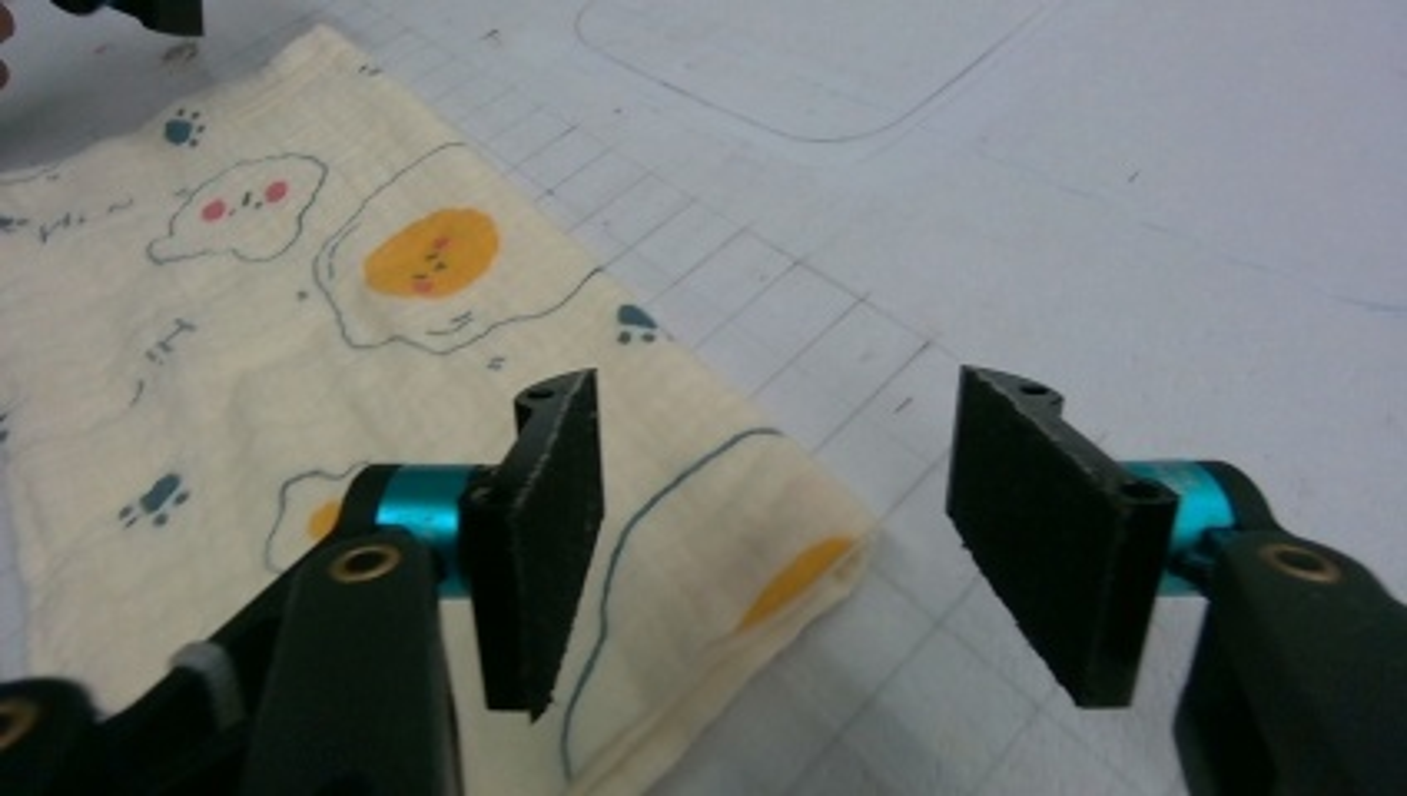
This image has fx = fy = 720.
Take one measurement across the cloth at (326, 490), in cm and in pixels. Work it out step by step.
Physical size ≈ 13.6 cm
Endpoints: (148, 685), (563, 233)
Size in the image = √((563 - 148)² + (685 - 233)²) = 614 px
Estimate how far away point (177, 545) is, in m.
0.162
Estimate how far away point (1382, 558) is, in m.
0.118
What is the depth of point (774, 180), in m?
0.197
